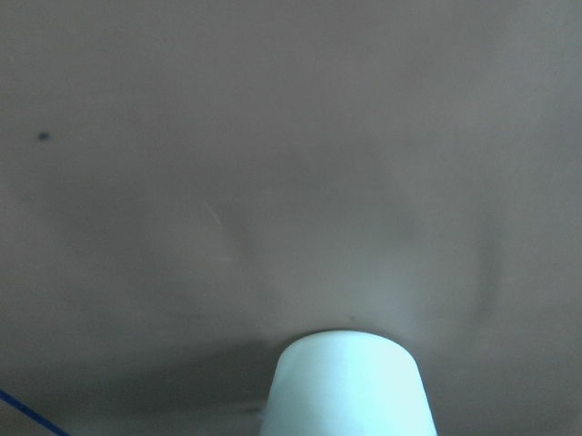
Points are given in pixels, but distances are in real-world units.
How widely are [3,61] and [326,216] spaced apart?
0.287 ft

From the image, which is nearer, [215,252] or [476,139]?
[476,139]

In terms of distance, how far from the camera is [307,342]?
0.161m

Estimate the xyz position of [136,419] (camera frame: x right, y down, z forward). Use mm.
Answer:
(-91, 117, 247)

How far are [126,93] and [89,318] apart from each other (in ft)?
0.359

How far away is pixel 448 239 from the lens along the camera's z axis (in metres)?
0.125

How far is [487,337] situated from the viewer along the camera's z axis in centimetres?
16.0

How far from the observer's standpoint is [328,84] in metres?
0.094

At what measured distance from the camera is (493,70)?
89mm

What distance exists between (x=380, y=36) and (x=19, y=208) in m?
0.115

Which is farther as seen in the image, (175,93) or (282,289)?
(282,289)

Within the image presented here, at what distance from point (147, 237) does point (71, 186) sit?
0.027 metres

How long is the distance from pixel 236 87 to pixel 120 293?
3.87 inches

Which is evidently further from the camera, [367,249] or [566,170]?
[367,249]

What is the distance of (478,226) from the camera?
12.0 centimetres

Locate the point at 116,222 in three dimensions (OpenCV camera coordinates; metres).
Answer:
(-0.054, 0.000, 0.130)

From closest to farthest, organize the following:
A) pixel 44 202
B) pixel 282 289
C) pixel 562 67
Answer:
pixel 562 67 < pixel 44 202 < pixel 282 289

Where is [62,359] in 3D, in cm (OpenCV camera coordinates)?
(-10.8, 6.6, 19.9)

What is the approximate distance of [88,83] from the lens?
0.098 m

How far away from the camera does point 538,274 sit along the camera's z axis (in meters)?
0.133

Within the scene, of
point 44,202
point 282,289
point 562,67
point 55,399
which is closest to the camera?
point 562,67

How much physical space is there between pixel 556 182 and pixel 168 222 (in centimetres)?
10.8

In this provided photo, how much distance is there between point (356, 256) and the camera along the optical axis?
13.3cm
